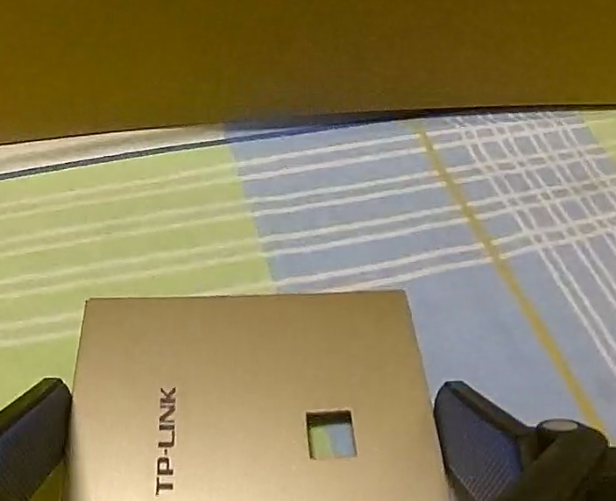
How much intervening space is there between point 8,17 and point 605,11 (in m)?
0.214

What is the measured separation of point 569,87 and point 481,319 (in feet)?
0.399

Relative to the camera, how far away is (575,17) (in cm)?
22.1

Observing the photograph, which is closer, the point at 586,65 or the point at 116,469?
the point at 116,469

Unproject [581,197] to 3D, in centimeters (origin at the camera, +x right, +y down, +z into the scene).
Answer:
(10.0, -1.9, 22.4)

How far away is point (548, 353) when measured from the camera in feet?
0.585

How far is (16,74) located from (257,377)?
0.133m

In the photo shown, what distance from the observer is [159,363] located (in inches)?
6.06

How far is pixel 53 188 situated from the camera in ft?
0.687

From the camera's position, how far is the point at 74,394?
0.479ft

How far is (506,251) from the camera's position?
204mm

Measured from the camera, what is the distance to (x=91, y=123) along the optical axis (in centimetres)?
22.3

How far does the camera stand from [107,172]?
0.216 metres

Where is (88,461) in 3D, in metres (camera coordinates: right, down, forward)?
(-0.048, 0.047, 0.135)

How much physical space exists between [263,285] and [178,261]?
0.027 meters

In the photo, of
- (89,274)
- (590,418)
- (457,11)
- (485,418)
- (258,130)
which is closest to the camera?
(485,418)

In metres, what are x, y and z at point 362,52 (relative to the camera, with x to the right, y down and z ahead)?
(0.019, -0.069, 0.220)

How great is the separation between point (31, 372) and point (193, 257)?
5.9 centimetres

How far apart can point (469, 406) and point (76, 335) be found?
0.106m

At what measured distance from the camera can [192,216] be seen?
20.6 cm

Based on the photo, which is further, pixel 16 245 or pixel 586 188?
pixel 586 188

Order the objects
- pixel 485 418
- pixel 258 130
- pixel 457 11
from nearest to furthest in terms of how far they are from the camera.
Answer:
pixel 485 418
pixel 457 11
pixel 258 130

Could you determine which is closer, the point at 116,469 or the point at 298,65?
the point at 116,469
